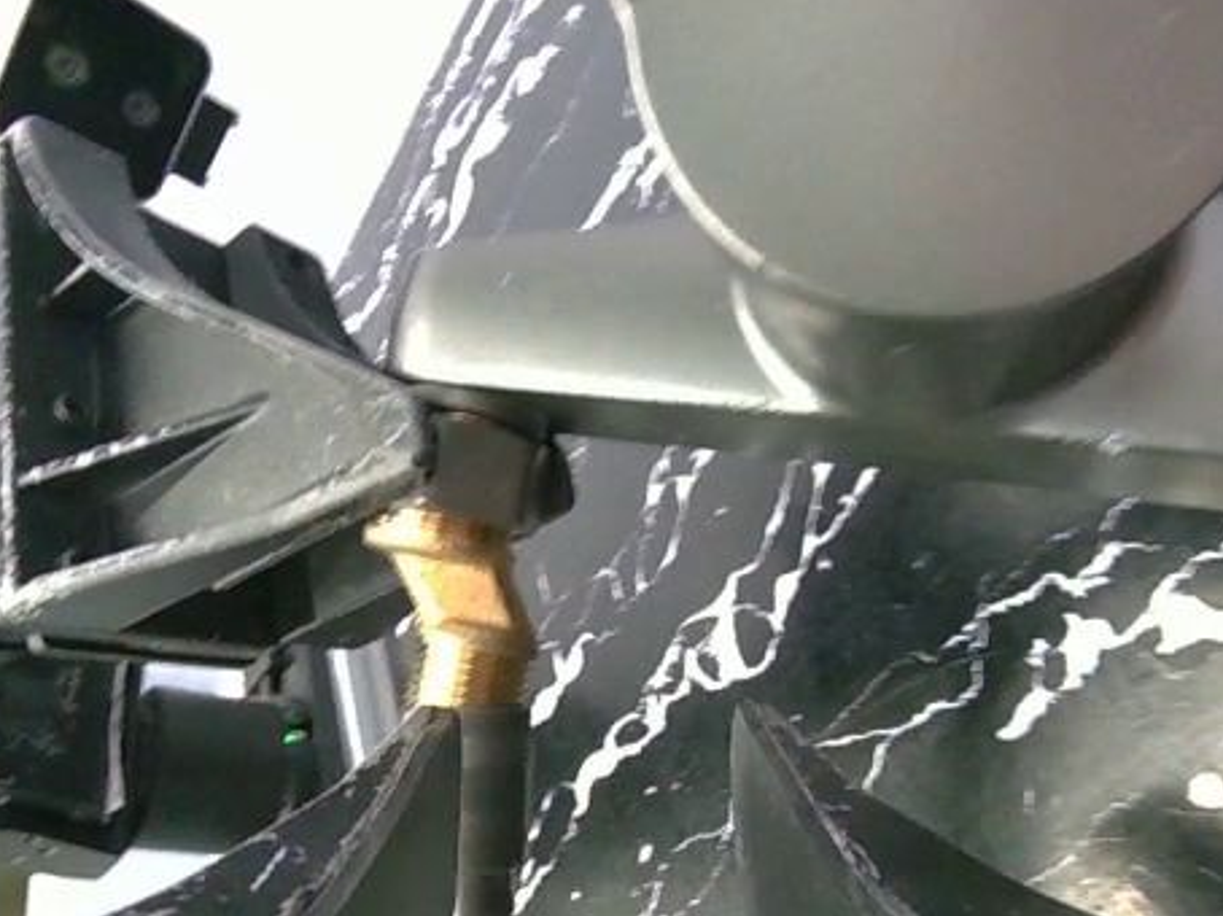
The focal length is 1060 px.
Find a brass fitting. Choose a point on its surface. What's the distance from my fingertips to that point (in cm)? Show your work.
Where the fingertips would meet: pixel (590, 723), depth: about 14.9 cm
Brass fitting: pixel (451, 559), depth: about 16.3 cm
Ahead = object depth - fingertip depth = 16.3 - 14.9 = 1.4 cm
Right of the fingertips: about -2.2 cm
Down from the fingertips: about -2.3 cm
Total distance = sqrt(ahead^2 + right^2 + down^2) = sqrt(1.4^2 + (-2.2)^2 + (-2.3)^2) = 3.5 cm
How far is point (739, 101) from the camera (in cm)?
8.6
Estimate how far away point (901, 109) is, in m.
0.083
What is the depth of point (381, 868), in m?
0.097
